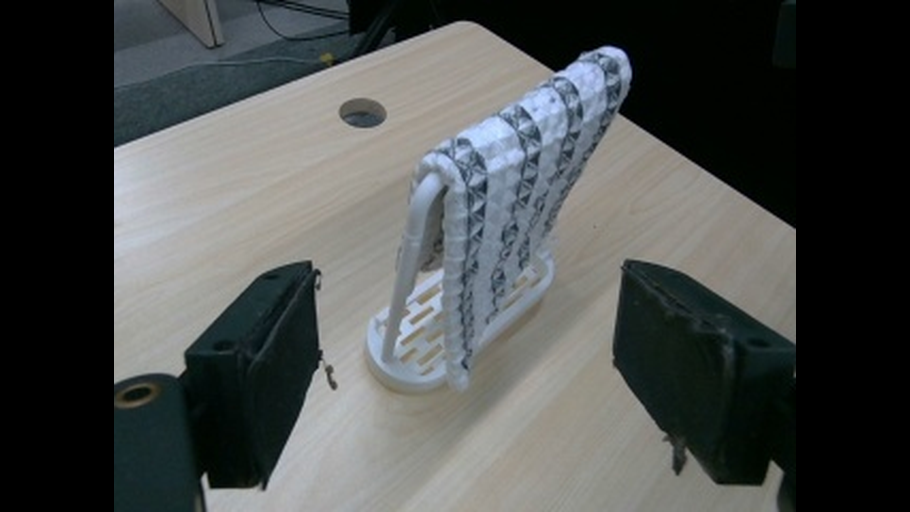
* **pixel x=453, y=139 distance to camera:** 175 mm.
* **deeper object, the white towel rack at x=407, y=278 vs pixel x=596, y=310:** Pixel x=596, y=310.
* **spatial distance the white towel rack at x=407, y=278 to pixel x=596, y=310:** 222 mm.
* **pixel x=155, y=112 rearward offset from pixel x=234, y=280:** 942 mm.
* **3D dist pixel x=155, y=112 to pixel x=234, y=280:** 1250 mm.
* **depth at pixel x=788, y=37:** 162 mm.
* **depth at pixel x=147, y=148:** 400 mm.
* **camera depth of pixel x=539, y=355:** 350 mm.
